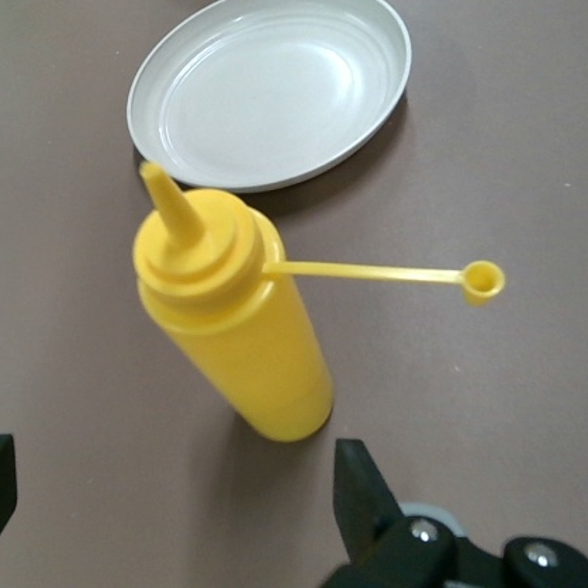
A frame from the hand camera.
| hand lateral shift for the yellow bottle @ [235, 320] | Right by 0.016 meters. |
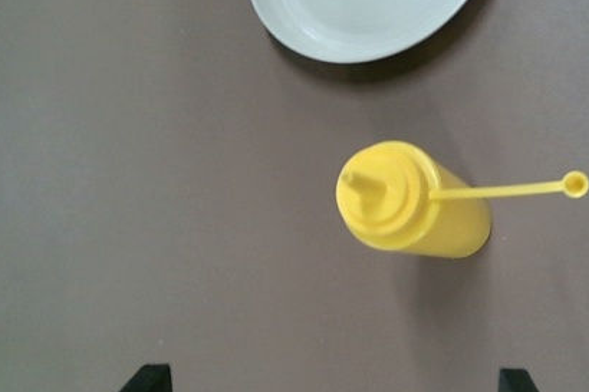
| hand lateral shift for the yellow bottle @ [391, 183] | Right by 0.017 meters. |
